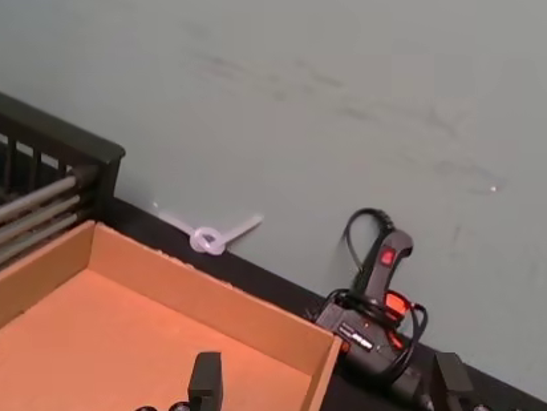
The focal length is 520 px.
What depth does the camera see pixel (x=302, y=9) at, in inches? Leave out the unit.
15.3
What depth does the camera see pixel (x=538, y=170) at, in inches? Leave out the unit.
14.2
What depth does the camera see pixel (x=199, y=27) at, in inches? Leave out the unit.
16.7
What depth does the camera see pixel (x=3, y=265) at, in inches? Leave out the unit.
12.8
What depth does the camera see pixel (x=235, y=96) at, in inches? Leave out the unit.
17.0
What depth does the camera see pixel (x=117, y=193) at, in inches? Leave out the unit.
20.1
